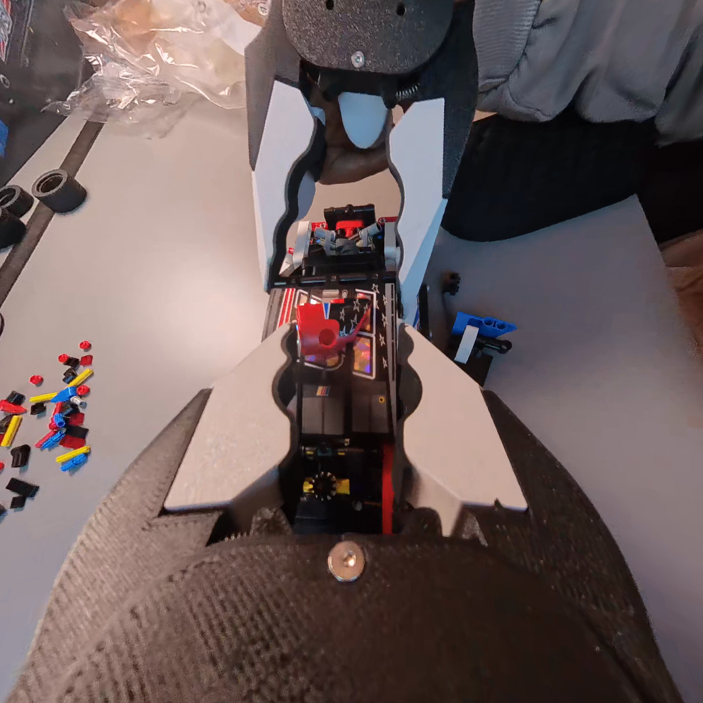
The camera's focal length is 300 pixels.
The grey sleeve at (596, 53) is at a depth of 19.1 centimetres.
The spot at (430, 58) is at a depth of 12.9 centimetres.
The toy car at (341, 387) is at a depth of 15.2 centimetres.
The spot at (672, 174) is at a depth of 25.8 centimetres.
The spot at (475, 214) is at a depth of 24.3 centimetres.
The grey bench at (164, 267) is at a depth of 28.9 centimetres.
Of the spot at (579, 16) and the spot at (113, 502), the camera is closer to the spot at (113, 502).
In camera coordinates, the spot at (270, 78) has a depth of 14.4 centimetres.
